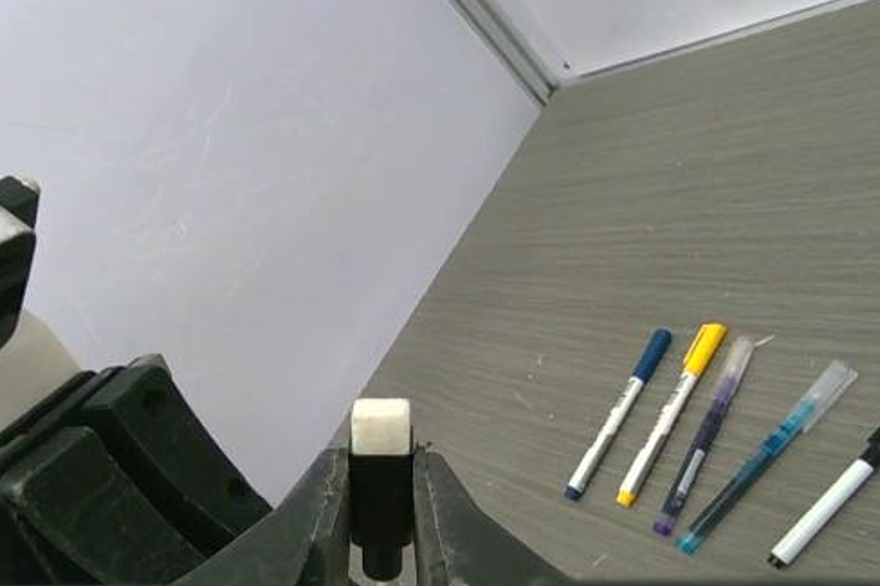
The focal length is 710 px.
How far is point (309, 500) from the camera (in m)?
0.111
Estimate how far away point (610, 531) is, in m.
0.465
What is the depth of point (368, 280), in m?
0.846
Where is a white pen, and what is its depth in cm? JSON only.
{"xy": [711, 332], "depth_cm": 48.1}
